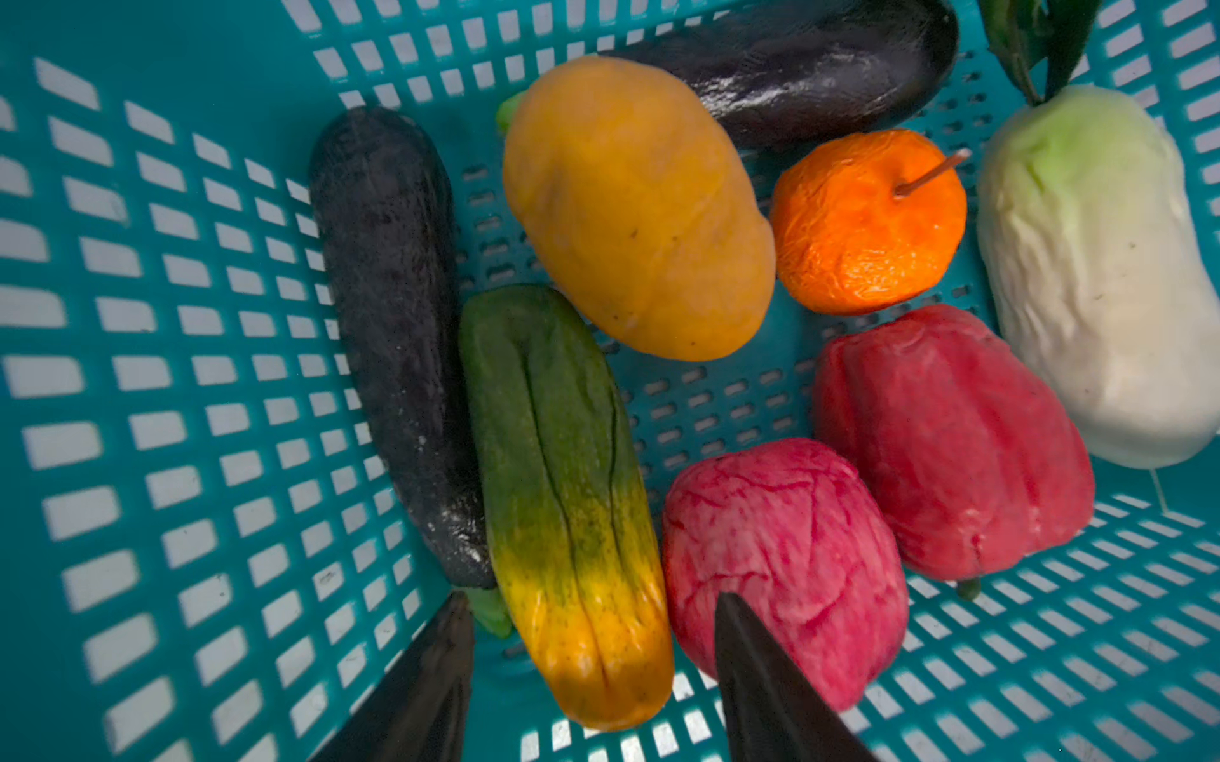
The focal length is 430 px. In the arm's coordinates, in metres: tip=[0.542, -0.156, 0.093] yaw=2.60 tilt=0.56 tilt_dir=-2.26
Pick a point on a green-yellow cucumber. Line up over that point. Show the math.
Green-yellow cucumber: pixel (560, 474)
Where the gripper would land: (588, 586)
Gap right in the picture ≈ -0.008 m
Gap up in the picture ≈ 0.028 m
Picture right, in the arm's axes = (cos(yaw), sin(yaw)) = (cos(2.60), sin(2.60)) = (-0.857, 0.516)
Picture up, in the arm's axes = (-sin(yaw), cos(yaw)) = (-0.516, -0.857)
Move = gap right × picture right + gap up × picture up = -0.008 × (-0.857, 0.516) + 0.028 × (-0.516, -0.857) = (-0.008, -0.028) m
Target = tip + move = (0.542, -0.156) + (-0.008, -0.028) = (0.534, -0.184) m
Distance to move = √((-0.008)² + (-0.028)²) = 0.029 m
Lined up before moving (within 0.02 m)? 0.029 ≥ 0.02, so no
